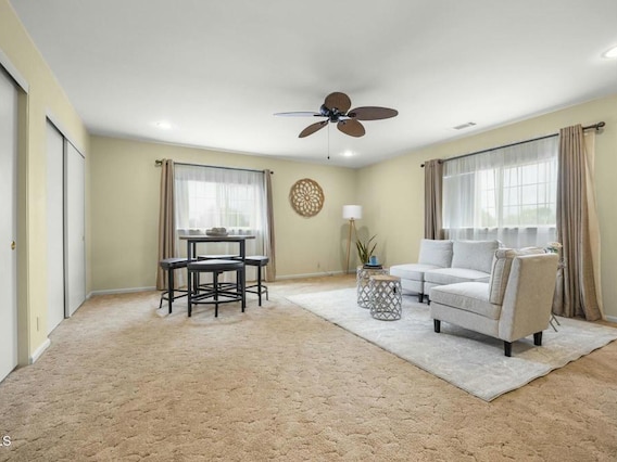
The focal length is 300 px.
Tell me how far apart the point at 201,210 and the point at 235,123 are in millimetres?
1858

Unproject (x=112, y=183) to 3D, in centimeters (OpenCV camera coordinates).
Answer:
(-304, -74, 465)

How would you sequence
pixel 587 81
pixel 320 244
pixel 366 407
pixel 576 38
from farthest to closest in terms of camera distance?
pixel 320 244, pixel 587 81, pixel 576 38, pixel 366 407

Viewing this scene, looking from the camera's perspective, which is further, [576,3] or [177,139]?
[177,139]

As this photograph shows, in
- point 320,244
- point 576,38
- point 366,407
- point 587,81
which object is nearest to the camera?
point 366,407

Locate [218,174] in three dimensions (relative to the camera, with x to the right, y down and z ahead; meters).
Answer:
(-1.63, -1.04, 5.43)

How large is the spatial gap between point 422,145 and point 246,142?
3.07 metres

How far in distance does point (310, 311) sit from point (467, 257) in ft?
7.68

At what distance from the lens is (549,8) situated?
1.96 m

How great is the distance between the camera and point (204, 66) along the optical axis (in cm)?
269

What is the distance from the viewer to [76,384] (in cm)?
194

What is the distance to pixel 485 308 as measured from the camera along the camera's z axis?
240cm

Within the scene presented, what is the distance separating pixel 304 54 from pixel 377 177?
425 centimetres

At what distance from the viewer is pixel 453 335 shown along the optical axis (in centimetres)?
274

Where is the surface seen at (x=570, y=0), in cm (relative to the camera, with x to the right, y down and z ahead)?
(170, -149, 190)

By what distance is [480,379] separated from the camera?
1949 mm

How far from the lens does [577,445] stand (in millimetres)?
1350

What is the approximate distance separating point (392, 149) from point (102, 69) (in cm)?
436

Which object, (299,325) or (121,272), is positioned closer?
(299,325)

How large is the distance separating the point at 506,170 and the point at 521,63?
1.88 meters

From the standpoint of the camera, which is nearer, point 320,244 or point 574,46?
point 574,46

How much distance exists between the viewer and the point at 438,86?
3046 millimetres

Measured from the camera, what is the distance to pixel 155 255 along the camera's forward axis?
4.95 metres
